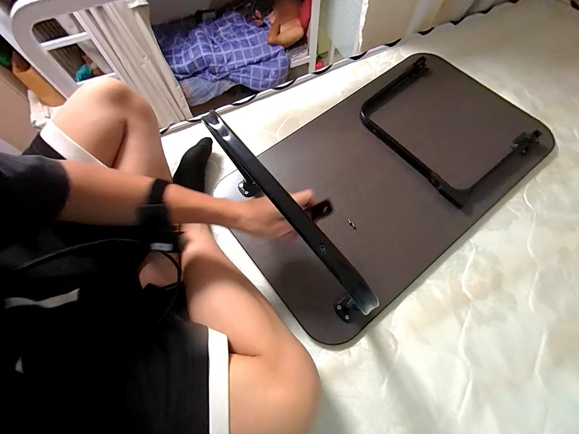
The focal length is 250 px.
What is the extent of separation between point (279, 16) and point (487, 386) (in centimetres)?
266.9

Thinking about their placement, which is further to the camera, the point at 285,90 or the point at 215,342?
the point at 285,90

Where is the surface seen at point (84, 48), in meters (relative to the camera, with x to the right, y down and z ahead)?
(-1.297, -1.066, 1.598)

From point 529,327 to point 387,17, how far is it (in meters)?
0.808

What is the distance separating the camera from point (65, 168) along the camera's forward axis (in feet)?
0.960

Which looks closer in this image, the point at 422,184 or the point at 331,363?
the point at 331,363

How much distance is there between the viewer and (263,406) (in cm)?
27.6

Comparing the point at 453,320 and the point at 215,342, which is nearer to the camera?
the point at 215,342

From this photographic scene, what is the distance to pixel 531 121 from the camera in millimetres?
570

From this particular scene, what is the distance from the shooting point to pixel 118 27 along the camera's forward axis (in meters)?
1.580

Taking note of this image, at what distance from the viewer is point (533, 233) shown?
48.4cm

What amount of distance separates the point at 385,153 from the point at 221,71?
2002mm

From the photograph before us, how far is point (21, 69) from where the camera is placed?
1.649 meters

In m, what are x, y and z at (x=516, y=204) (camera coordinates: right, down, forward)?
(0.459, -0.025, 0.511)

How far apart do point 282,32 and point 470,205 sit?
2.165 metres

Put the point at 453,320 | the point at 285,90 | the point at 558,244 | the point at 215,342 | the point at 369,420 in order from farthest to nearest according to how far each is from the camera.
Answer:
the point at 285,90
the point at 558,244
the point at 453,320
the point at 369,420
the point at 215,342

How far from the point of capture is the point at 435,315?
428 millimetres

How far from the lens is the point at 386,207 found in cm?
50.5

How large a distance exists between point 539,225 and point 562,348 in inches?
8.62

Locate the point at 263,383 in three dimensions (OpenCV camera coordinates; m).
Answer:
(-0.030, 0.192, 0.290)

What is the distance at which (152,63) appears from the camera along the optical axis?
1.768m

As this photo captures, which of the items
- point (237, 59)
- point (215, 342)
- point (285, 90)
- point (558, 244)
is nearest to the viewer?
point (215, 342)

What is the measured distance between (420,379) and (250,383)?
273 millimetres
